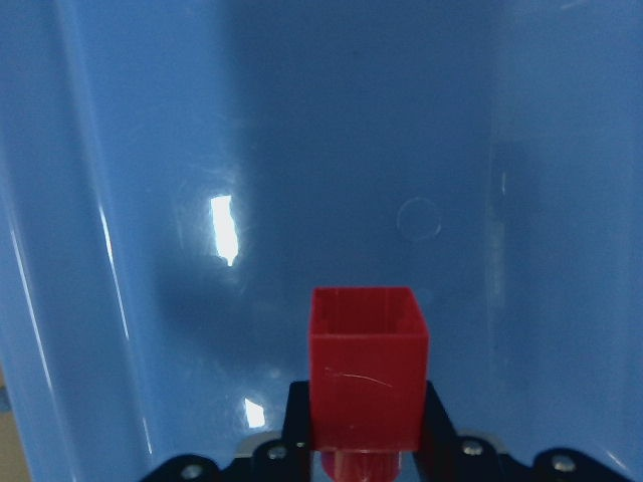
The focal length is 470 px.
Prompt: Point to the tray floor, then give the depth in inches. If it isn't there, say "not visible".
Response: 301,152, 6.2 in

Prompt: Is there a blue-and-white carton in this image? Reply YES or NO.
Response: NO

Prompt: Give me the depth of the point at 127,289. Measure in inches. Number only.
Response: 6.4

